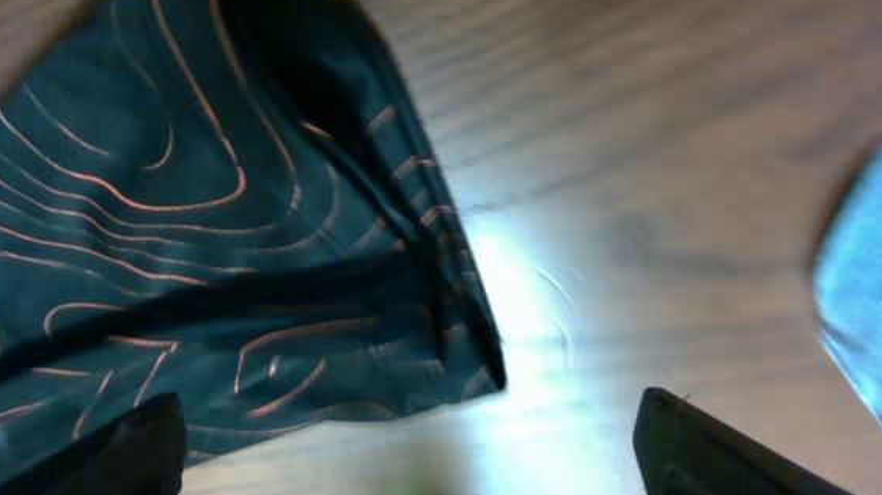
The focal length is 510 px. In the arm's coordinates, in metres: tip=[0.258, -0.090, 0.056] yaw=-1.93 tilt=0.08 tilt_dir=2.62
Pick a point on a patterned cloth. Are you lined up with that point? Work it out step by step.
Patterned cloth: at (184, 233)
Spot straight below the gripper: (409, 250)
Offset right in the picture ≈ -0.068 m
Offset up in the picture ≈ 0.005 m
Picture right, in the arm's axes = (cos(yaw), sin(yaw)) = (cos(-1.93), sin(-1.93)) = (-0.352, -0.936)
Picture up, in the arm's axes = (-sin(yaw), cos(yaw)) = (0.936, -0.352)
Move = offset right × picture right + offset up × picture up = -0.068 × (-0.352, -0.936) + 0.005 × (0.936, -0.352) = (0.029, 0.062) m
Goal = tip + move = (0.258, -0.090) + (0.029, 0.062) = (0.287, -0.028) m
Length of the move = √(0.029² + 0.062²) = 0.068 m
Lined up (within 0.02 m)? 0.068 ≥ 0.02, so no
